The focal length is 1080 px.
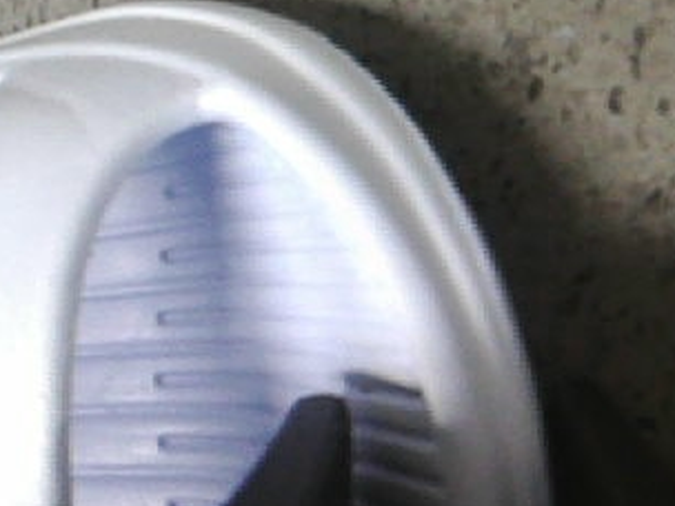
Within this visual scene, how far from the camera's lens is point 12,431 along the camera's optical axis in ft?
0.386

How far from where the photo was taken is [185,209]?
0.459 ft

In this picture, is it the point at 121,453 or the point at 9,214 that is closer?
the point at 9,214

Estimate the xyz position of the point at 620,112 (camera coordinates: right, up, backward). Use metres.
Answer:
(0.032, 0.016, -0.121)

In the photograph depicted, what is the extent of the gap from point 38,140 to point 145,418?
4.1cm

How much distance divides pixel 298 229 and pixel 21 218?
3.1 centimetres

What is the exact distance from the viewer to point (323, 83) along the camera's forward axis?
0.128m

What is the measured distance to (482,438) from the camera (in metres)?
0.111

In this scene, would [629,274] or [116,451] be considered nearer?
[629,274]

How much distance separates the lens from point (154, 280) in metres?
0.145

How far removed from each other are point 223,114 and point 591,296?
0.048 m

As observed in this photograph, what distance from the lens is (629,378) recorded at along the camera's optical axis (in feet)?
0.403

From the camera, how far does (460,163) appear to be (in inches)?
5.29

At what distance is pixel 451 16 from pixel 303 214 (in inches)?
1.23

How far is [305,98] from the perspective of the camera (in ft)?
0.413

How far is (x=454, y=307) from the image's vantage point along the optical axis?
0.376ft

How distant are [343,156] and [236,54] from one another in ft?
0.072

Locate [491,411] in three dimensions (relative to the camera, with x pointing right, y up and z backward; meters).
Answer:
(0.016, -0.016, -0.112)

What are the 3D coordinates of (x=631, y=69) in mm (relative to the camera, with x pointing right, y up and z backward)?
(33, 21, -120)

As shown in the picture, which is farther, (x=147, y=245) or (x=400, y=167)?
(x=147, y=245)

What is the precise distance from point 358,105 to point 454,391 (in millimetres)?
35
